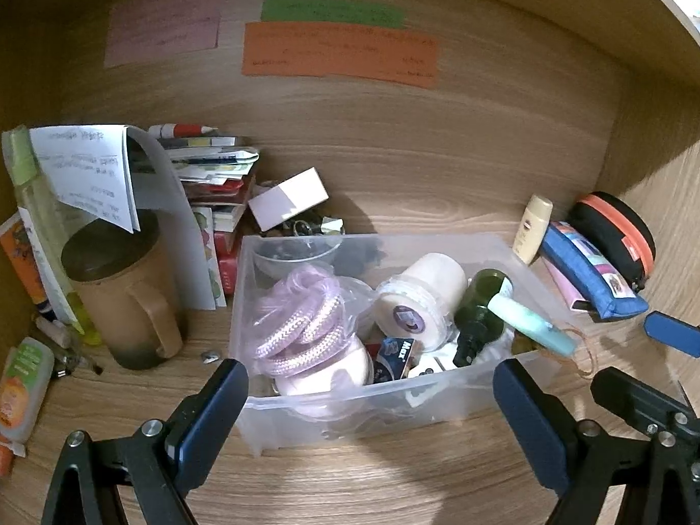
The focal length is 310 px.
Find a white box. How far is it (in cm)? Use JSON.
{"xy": [289, 197], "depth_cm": 27.9}
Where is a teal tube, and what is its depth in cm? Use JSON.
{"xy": [529, 323], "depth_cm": 19.3}
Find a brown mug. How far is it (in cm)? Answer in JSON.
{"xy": [120, 297], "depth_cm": 16.4}
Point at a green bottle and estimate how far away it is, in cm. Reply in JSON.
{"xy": [481, 307], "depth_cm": 22.7}
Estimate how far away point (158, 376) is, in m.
0.21
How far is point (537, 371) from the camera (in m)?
0.21
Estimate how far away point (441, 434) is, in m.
0.21
